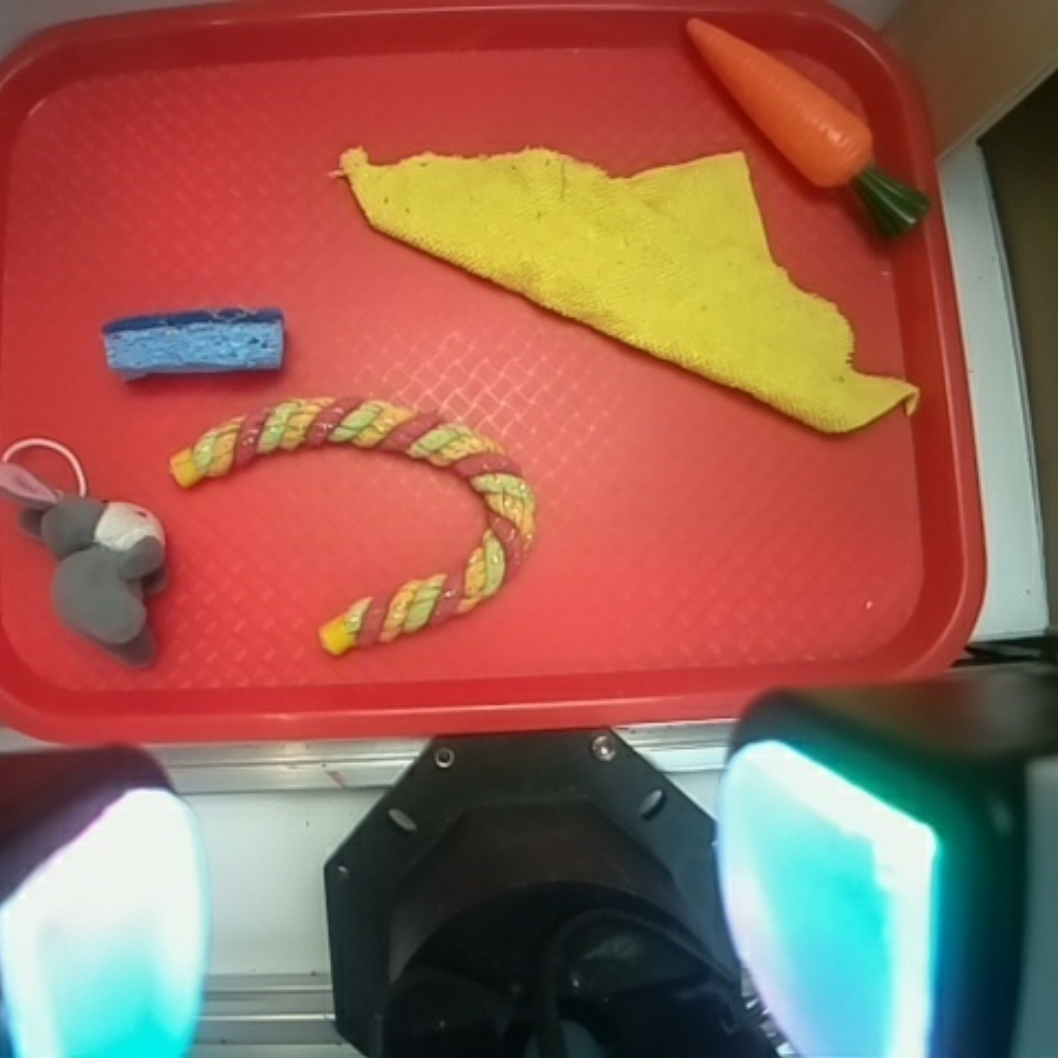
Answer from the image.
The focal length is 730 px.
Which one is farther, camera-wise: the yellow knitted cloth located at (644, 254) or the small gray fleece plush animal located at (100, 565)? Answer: Ranking the yellow knitted cloth located at (644, 254) and the small gray fleece plush animal located at (100, 565) by depth, the farther comes out as the yellow knitted cloth.
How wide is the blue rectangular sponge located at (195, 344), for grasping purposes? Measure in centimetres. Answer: To grasp the blue rectangular sponge located at (195, 344), the gripper must open about 2.3 centimetres.
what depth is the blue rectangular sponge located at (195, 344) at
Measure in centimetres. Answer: The blue rectangular sponge located at (195, 344) has a depth from the camera of 26.9 centimetres.
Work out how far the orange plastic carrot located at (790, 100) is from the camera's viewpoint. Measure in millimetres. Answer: The orange plastic carrot located at (790, 100) lies at roughly 292 millimetres from the camera.
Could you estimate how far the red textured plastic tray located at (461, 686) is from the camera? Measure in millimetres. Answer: The red textured plastic tray located at (461, 686) sits 288 millimetres from the camera.
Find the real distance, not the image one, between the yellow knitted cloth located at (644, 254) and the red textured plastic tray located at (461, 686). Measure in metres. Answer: A straight line from the yellow knitted cloth located at (644, 254) to the red textured plastic tray located at (461, 686) would be 0.189 metres long.
